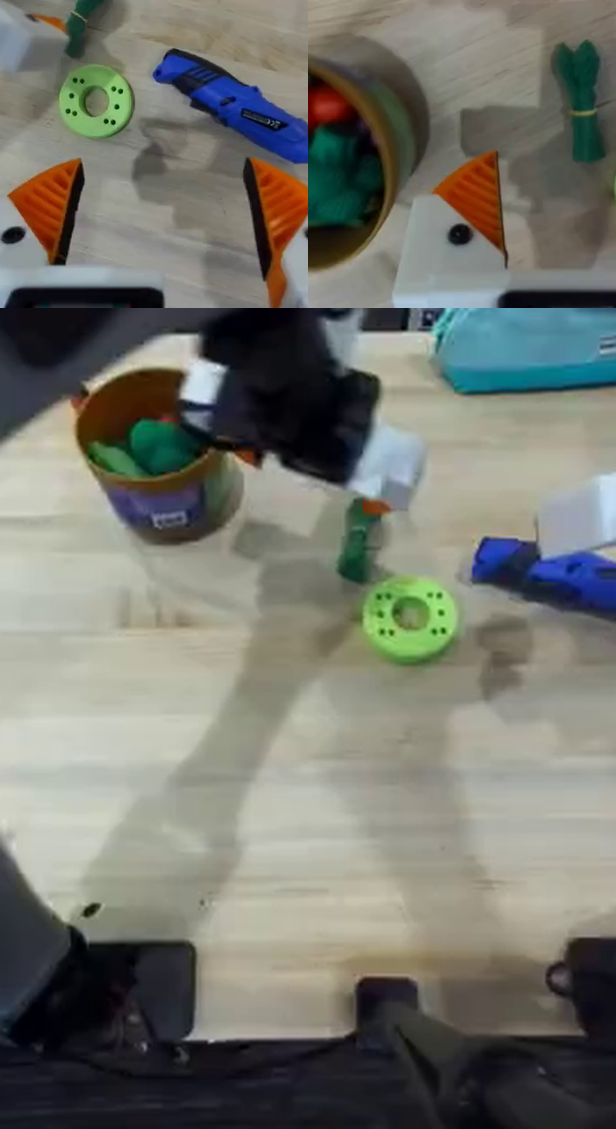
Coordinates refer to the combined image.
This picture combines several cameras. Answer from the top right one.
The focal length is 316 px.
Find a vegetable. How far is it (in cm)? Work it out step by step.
Pixel: (581, 99)
Endpoints: (576, 48), (582, 161)
Size in pixels = √((582 - 576)² + (161 - 48)²) = 113 px
Actual size ≈ 9.1 cm
Depth = focal length × actual size / size in pixels = 316 × 9.1 / 113 = 25.4 cm
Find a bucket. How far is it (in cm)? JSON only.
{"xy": [396, 122], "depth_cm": 21.2}
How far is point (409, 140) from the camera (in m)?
0.231
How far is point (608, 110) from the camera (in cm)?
27.5
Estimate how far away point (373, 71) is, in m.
0.268
